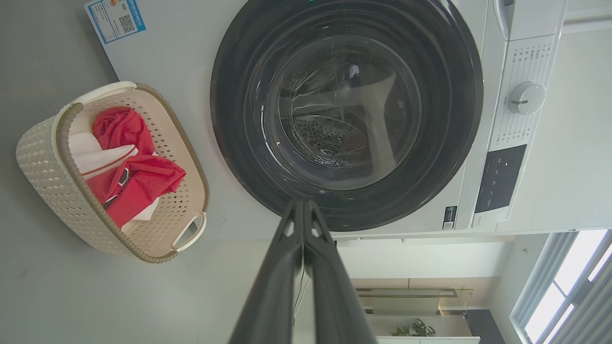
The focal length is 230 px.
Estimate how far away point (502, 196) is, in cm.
47.1
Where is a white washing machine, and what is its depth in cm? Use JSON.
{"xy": [307, 85], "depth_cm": 43.9}
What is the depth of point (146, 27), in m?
0.37
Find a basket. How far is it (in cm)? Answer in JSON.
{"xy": [147, 240], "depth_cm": 44.6}
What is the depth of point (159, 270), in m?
0.57
